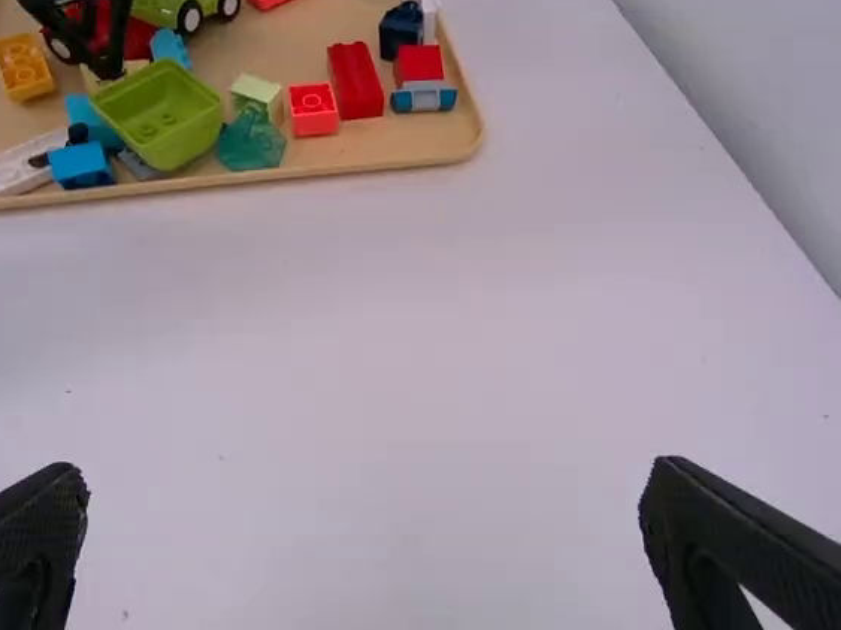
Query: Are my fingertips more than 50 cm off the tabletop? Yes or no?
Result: No.
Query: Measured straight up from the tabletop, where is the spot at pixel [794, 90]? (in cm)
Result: It's 4.9 cm up.
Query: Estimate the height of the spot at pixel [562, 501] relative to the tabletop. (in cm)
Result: Its height is 0.0 cm.
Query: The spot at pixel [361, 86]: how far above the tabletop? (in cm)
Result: Its height is 2.2 cm.
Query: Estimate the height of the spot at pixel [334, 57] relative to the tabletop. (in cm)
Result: It's 2.4 cm up.
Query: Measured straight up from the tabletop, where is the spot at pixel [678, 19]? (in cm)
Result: It's 1.9 cm up.
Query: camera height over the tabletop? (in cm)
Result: It's 30.4 cm up.
